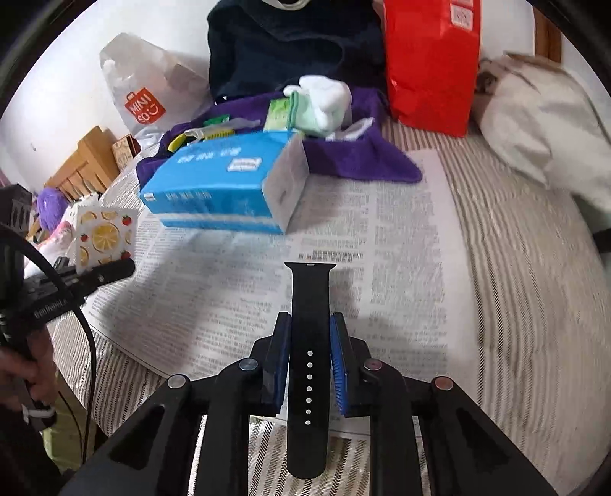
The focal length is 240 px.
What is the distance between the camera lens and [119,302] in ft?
0.59

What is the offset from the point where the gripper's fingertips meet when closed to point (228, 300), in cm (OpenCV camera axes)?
(-6.1, -0.6, 3.6)

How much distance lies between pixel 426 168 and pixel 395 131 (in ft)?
0.32

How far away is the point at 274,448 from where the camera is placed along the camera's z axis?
4.17 inches

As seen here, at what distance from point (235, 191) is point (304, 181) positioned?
0.287 ft

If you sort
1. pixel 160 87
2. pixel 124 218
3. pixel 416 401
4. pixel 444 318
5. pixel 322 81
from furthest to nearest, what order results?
pixel 160 87, pixel 322 81, pixel 124 218, pixel 444 318, pixel 416 401

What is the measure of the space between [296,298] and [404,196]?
0.454ft

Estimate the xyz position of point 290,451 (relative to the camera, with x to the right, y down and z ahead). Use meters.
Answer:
(-0.009, 0.091, 0.084)

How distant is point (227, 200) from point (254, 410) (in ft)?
0.48

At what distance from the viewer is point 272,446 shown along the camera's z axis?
0.11 meters

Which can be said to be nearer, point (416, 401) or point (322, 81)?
point (416, 401)

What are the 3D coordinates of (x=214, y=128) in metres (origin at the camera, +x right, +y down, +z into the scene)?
(-0.144, -0.196, 0.291)

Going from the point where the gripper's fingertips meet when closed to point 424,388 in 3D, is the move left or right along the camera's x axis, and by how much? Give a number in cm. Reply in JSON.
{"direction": "right", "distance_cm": 3.9}

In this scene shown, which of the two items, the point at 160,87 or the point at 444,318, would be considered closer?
the point at 444,318

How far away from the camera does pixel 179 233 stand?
8.75 inches

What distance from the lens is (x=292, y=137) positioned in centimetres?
18.2

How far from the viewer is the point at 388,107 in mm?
282

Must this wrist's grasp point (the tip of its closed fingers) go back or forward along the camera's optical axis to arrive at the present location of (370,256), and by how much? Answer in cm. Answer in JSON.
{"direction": "forward", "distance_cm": 3.8}

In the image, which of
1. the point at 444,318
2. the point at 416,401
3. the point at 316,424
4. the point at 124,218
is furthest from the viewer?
the point at 124,218

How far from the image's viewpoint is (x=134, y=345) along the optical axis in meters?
0.15

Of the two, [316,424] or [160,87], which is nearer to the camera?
[316,424]

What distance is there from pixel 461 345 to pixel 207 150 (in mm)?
259

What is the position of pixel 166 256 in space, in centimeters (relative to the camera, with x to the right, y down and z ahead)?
(-14.5, -0.3, 20.6)

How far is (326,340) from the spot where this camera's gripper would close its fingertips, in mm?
18

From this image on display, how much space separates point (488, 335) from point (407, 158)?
173 mm

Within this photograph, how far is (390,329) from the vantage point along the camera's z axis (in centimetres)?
13.4

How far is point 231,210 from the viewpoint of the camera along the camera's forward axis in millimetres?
177
